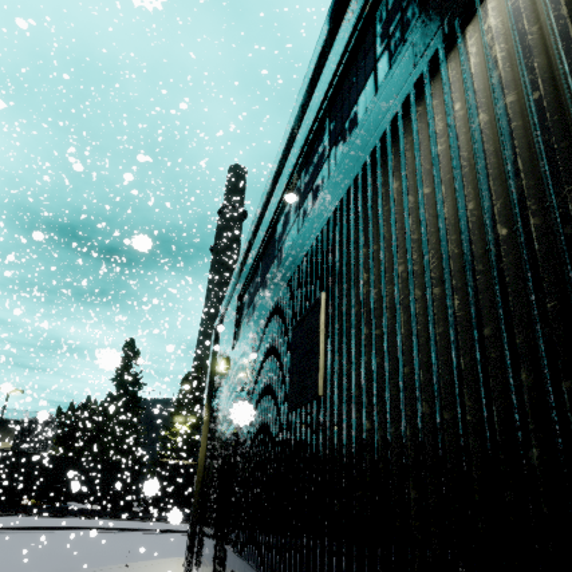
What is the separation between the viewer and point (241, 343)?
29.2 ft

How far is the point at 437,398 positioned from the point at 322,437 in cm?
163

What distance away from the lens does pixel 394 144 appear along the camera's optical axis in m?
3.24

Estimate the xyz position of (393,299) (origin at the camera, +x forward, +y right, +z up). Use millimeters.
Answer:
(2810, 678, -94)

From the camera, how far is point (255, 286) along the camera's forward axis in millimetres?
9391

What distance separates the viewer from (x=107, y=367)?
2942 millimetres

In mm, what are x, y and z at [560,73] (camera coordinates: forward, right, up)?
(1837, 1064, 823)

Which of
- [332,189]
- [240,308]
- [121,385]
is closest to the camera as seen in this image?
[332,189]

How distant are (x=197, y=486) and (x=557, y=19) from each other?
1266cm

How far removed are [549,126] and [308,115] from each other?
4819mm

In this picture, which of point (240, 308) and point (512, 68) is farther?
point (240, 308)

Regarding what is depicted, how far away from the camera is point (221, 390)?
11.0 metres

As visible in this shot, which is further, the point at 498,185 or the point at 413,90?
the point at 413,90

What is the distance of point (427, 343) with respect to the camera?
2337 millimetres

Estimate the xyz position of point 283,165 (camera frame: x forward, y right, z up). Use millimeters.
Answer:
(7479, -67, 2025)

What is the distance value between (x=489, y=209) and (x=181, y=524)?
120 feet

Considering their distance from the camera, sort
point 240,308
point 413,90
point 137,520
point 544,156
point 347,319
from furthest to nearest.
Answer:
point 137,520, point 240,308, point 347,319, point 413,90, point 544,156

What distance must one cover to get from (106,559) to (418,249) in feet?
62.1

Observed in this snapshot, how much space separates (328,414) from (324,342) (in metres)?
0.68

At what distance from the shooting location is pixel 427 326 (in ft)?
7.77

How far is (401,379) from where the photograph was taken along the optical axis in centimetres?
252

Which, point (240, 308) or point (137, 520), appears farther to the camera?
point (137, 520)

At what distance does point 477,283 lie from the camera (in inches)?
80.8
